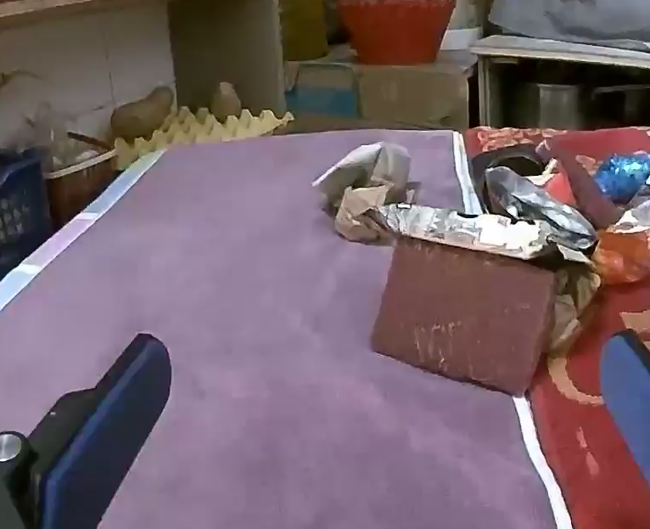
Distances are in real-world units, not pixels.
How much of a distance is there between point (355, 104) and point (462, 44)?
338mm

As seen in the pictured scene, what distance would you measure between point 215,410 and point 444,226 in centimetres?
14.2

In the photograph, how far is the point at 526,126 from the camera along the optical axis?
3.200 feet

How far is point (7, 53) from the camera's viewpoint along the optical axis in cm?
66.1

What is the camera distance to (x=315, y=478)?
203 mm

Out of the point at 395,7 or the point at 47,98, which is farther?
the point at 395,7

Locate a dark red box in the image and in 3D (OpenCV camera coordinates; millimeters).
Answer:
[462,317], at (65, 26, 244)

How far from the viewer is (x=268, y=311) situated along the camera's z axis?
1.027 feet

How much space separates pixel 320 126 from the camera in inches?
36.99

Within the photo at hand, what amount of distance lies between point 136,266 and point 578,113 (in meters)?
0.902

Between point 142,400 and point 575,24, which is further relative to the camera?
point 575,24

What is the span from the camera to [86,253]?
39.9cm

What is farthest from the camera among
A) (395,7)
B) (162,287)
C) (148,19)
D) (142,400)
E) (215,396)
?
(148,19)

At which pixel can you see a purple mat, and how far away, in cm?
(246, 416), 23.9 cm

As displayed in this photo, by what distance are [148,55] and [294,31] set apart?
303 mm

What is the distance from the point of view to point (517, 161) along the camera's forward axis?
349mm

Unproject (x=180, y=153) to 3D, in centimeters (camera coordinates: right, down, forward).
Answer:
(-17.6, -12.9, 60.5)

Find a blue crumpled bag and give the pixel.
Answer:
(631,174)

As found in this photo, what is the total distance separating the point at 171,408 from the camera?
24.5 cm

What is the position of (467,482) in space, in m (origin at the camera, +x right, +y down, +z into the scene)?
(0.054, 0.089, 0.192)
